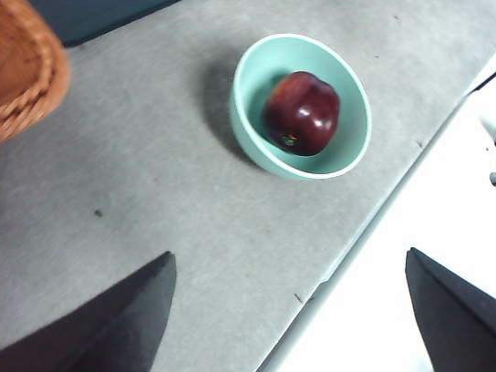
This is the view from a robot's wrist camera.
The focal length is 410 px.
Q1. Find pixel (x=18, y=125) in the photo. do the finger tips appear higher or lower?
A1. The finger tips are lower in the photo.

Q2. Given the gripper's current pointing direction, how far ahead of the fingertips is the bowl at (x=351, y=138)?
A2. Still 22.6 cm.

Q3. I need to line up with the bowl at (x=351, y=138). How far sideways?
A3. Estimate: 4.8 cm right.

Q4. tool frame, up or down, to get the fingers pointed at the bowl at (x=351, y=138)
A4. You'd move down.

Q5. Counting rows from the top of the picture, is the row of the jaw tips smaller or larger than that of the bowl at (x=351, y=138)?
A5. The row number is larger for the jaw tips.

